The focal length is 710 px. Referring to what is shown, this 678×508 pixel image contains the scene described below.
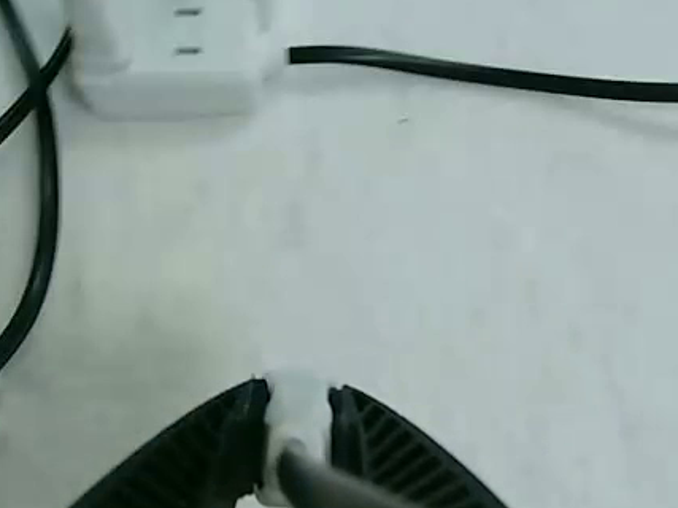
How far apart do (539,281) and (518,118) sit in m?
0.05

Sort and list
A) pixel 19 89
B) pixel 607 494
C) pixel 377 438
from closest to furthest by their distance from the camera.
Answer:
pixel 377 438
pixel 607 494
pixel 19 89

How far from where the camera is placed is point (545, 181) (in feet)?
0.67

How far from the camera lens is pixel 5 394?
0.18 m

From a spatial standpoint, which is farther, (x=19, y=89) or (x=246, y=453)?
(x=19, y=89)

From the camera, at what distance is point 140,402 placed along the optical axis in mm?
182

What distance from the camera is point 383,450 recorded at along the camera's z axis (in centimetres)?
10.8

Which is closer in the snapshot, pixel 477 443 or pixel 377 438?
pixel 377 438

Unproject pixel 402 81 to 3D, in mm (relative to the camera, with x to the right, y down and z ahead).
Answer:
(18, -50, 213)

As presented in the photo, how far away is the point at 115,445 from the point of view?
17.8 cm

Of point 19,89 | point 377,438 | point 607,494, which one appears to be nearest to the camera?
point 377,438

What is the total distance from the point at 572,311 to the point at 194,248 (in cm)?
10.4

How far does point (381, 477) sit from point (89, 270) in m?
0.12

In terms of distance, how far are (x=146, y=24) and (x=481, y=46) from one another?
9.6cm

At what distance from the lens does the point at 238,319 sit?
189 mm

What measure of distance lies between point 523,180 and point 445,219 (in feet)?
0.08

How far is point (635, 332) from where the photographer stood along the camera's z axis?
0.629 feet

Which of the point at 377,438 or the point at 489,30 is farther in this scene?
the point at 489,30

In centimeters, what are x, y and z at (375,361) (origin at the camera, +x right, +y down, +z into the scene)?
(1.0, 2.8, 18.7)

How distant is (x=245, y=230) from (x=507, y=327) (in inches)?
2.98

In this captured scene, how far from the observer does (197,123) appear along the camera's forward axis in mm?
207

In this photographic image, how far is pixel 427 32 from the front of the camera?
0.22 m

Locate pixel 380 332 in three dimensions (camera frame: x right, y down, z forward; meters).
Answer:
(0.011, 0.021, 0.190)
